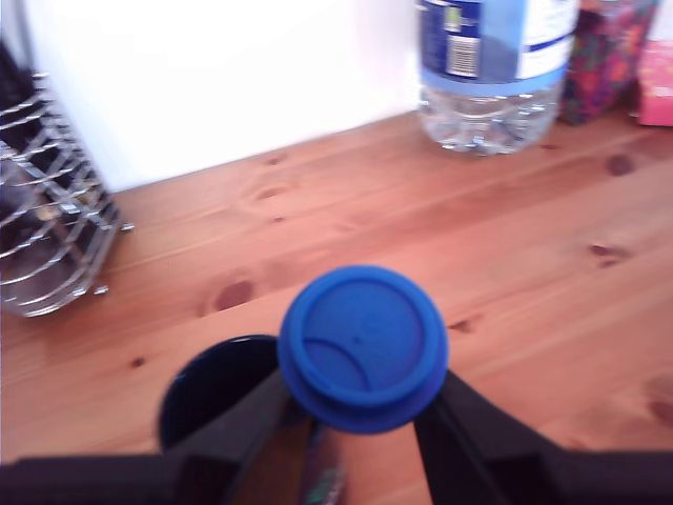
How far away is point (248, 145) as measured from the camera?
57.3 cm

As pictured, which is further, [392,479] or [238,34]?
[238,34]

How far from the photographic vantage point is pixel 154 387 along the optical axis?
35.0 centimetres

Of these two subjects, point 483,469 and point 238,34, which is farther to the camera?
point 238,34

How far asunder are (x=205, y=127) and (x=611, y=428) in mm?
476

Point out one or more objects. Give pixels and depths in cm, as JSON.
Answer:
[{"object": "bright blue coffee capsule", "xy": [364, 347], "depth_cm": 9.6}]

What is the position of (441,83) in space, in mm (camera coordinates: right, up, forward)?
(104, 178, 488)

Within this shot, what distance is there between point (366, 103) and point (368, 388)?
548 millimetres

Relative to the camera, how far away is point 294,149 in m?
0.584

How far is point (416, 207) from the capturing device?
1.555 feet

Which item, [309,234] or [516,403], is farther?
[309,234]

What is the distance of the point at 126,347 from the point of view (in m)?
0.380

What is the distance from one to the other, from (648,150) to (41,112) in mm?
582

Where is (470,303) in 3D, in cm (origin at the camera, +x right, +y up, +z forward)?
(10.4, -3.7, 37.8)

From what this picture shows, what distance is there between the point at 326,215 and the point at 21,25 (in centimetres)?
31.3

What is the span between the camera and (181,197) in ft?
1.748

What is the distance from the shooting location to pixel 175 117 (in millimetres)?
520

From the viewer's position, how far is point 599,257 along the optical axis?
400mm
